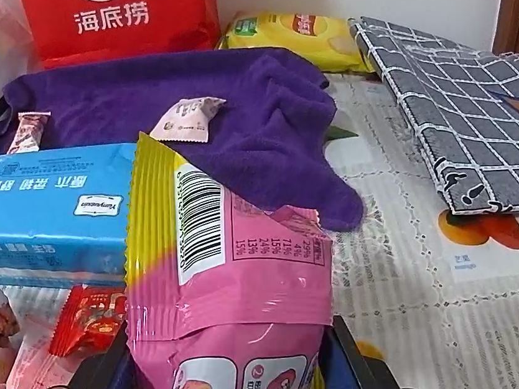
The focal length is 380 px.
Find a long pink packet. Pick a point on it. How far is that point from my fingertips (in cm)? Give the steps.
Where the fingertips would meet: at (237, 331), depth ~ 12.9 cm
Long pink packet: at (228, 284), depth ~ 9.3 cm
Forward = object depth - fingertip depth = 9.3 - 12.9 = -3.6 cm
Right of the fingertips ~ -0.3 cm
Down from the fingertips ~ -2.2 cm
Distance = sqrt(forward**2 + right**2 + down**2) = sqrt((-3.6)**2 + (-0.3)**2 + (-2.2)**2) = 4.2 cm
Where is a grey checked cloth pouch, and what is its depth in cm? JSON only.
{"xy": [504, 143], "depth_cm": 28.2}
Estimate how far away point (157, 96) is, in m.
0.396
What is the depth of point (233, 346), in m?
0.088
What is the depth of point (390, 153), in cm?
30.6
